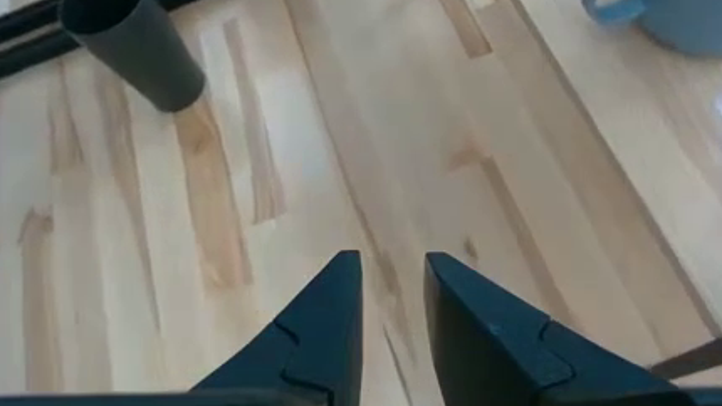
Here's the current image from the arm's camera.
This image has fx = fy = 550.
Q: How far from the camera would you say the point at <111, 264> is? I need it in cm. Format: JSON
A: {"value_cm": 48.6}
Q: For the log: distance between the point at <341, 341> and the point at <356, 29>? I need it in cm. Format: JSON
A: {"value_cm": 50.3}
Q: what is distance of the point at <586, 96> to the camera
I need it in cm. Format: JSON
A: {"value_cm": 30.2}
